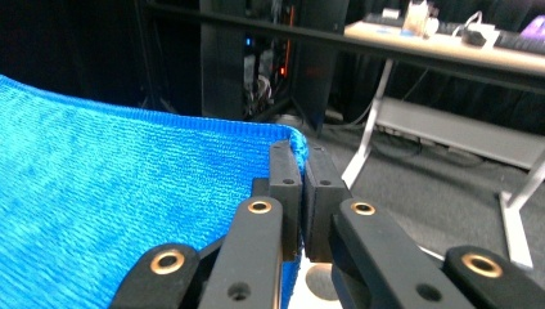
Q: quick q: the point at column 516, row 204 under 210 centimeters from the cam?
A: yes
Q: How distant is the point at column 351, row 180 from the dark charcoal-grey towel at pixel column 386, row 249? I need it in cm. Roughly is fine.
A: This photo doesn't show any dark charcoal-grey towel.
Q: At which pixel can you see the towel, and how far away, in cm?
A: column 116, row 193, 20 centimeters
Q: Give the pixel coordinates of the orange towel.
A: The camera can't see the orange towel from here.
